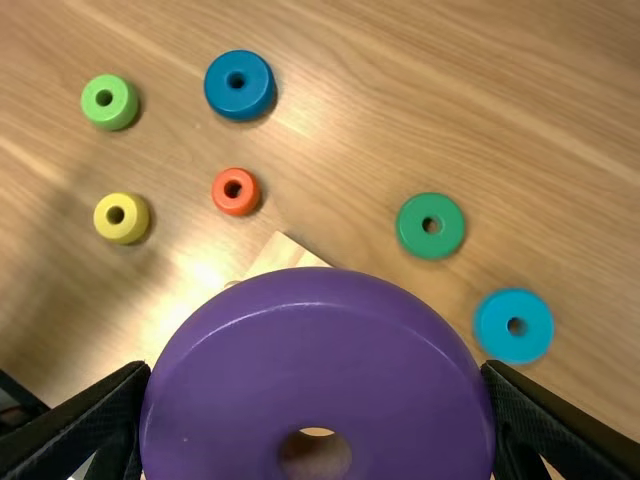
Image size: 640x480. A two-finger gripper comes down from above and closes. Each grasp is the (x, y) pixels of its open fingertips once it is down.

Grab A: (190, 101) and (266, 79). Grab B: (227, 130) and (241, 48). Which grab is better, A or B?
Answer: B

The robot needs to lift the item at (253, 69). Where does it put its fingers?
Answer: [[201, 111], [281, 68]]

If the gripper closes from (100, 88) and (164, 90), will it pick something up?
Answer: No

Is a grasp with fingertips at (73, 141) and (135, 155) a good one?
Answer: No

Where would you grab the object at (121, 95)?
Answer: [[92, 134], [138, 77]]

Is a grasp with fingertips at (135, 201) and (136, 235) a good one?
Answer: No

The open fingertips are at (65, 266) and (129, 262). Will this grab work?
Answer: No

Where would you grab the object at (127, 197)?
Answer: [[115, 253], [139, 185]]

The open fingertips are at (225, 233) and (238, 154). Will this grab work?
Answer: Yes

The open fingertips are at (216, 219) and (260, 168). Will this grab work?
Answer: Yes

